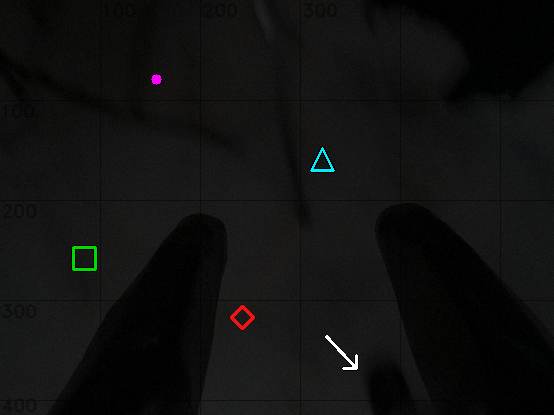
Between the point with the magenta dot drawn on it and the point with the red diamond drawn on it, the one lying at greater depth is the point with the magenta dot drawn on it.
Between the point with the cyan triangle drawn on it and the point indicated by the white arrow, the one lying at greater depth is the point with the cyan triangle drawn on it.
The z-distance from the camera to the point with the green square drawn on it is 32.1 inches.
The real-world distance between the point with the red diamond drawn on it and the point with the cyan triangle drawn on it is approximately 15.1 inches.
